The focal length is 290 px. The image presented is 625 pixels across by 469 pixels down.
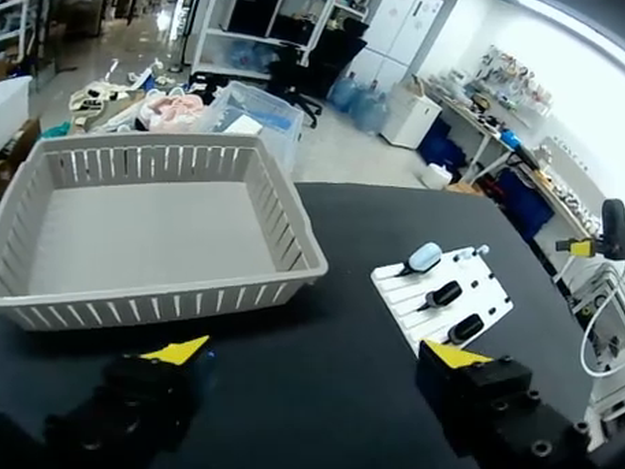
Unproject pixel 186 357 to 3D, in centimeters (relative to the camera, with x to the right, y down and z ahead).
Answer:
(-4.3, 4.2, 8.5)

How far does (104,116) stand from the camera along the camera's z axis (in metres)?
0.68

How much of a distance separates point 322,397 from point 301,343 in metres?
0.06

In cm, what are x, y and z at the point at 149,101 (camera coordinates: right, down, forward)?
(-50.6, -41.0, 72.2)

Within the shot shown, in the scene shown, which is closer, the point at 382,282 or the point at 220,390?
the point at 220,390

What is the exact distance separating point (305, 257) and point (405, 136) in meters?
2.90

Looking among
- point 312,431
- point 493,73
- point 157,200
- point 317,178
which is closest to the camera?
point 312,431

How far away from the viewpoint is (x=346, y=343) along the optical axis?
1.007 feet

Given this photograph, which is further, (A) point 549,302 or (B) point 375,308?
(A) point 549,302

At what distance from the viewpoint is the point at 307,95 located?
3.09 metres

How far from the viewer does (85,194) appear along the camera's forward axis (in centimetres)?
30.6

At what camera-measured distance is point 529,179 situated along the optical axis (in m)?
2.27

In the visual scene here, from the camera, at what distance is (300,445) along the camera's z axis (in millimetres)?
213

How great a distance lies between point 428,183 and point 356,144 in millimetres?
775

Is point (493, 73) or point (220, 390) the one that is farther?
point (493, 73)

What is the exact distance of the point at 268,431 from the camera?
214 millimetres

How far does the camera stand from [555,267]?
2.26 meters

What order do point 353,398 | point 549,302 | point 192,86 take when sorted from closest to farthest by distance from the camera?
point 353,398 → point 549,302 → point 192,86

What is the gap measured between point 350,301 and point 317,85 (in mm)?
2764

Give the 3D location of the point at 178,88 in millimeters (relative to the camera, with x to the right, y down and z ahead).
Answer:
(-523, -567, 929)

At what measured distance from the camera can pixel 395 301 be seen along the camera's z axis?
0.37 m

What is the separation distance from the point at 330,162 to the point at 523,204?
197.2 centimetres

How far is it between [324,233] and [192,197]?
0.20 m
